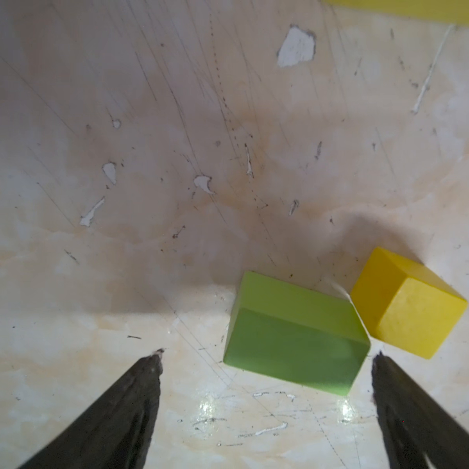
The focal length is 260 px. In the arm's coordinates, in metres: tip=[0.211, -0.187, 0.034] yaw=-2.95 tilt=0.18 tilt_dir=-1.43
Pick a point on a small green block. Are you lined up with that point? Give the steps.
Small green block: pixel (292, 332)
Going straight down, the gripper lands at: (260, 369)
Offset right in the image ≈ 0.012 m
Offset up in the image ≈ 0.015 m
Image right, in the arm's axes = (cos(yaw), sin(yaw)) = (cos(-2.95), sin(-2.95)) = (-0.982, -0.190)
Image up, in the arm's axes = (-sin(yaw), cos(yaw)) = (0.190, -0.982)
Move = offset right × image right + offset up × image up = 0.012 × (-0.982, -0.190) + 0.015 × (0.190, -0.982) = (-0.009, -0.017) m
Target = tip + move = (0.211, -0.187) + (-0.009, -0.017) = (0.202, -0.204) m
Distance to move = √((-0.009)² + (-0.017)²) = 0.019 m
Lined up (within 0.02 m)? 0.019 < 0.02, so yes
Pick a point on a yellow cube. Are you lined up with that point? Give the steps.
Yellow cube: pixel (407, 304)
Going straight down, the gripper lands at: (260, 369)
Offset right in the image ≈ 0.050 m
Offset up in the image ≈ 0.026 m
Image right, in the arm's axes = (cos(yaw), sin(yaw)) = (cos(-2.95), sin(-2.95)) = (-0.982, -0.190)
Image up, in the arm's axes = (-sin(yaw), cos(yaw)) = (0.190, -0.982)
Move = offset right × image right + offset up × image up = 0.050 × (-0.982, -0.190) + 0.026 × (0.190, -0.982) = (-0.044, -0.035) m
Target = tip + move = (0.211, -0.187) + (-0.044, -0.035) = (0.167, -0.222) m
Distance to move = √((-0.044)² + (-0.035)²) = 0.056 m
Lined up (within 0.02 m)? 0.056 ≥ 0.02, so no
